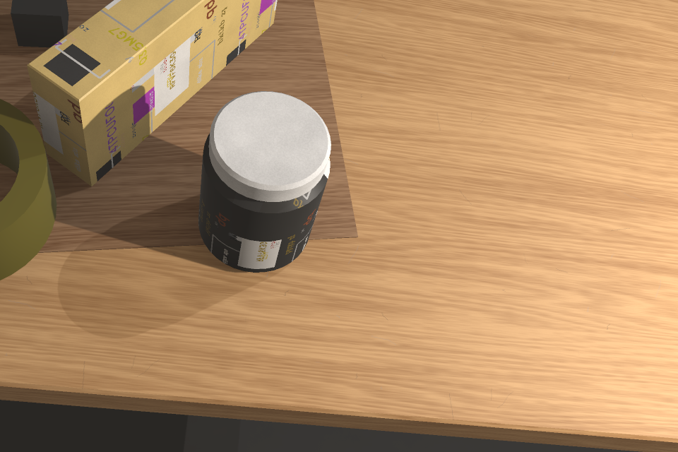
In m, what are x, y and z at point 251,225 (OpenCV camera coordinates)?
(-0.047, 0.000, 0.429)

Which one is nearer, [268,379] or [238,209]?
[238,209]

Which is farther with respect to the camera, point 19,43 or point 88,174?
point 19,43

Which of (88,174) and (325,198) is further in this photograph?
(325,198)

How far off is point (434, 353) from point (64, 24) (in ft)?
1.069

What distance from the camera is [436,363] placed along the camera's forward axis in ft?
1.566

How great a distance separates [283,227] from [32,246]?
0.479 ft

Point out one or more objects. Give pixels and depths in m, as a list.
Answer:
- cube (39, 22): 0.517 m

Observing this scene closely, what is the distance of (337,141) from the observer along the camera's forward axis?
0.544 m

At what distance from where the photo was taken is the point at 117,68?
434mm

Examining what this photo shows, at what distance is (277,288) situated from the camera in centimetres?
48.2

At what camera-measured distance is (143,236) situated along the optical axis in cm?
48.1

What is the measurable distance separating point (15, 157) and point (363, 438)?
0.957 metres

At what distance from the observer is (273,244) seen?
0.449 meters

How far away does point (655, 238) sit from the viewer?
1.823 feet

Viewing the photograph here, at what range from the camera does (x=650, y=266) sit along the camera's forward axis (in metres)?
0.543

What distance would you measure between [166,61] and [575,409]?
323mm

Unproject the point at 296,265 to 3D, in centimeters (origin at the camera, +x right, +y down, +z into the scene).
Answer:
(-2.6, 2.4, 49.2)
